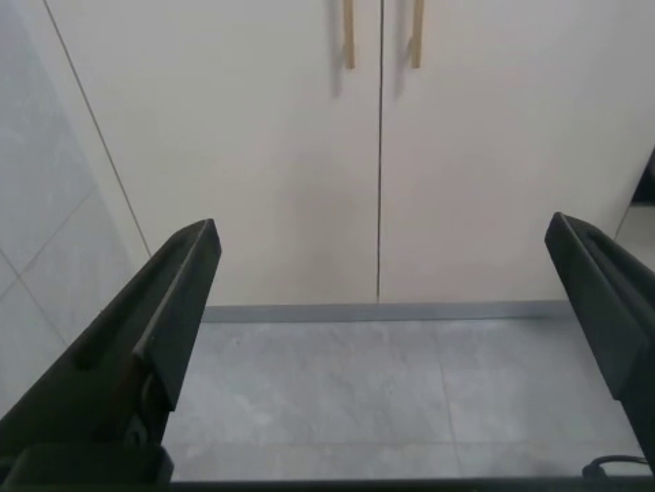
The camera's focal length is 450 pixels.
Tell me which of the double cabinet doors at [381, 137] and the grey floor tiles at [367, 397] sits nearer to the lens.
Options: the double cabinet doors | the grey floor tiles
the double cabinet doors

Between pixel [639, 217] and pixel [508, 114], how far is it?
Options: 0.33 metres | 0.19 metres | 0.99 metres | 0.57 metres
0.33 metres

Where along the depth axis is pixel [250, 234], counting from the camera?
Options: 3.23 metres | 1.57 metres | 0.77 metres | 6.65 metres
0.77 metres

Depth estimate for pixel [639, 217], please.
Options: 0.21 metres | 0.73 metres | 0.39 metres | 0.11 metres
0.73 metres

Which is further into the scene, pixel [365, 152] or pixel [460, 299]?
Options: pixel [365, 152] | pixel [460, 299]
pixel [460, 299]

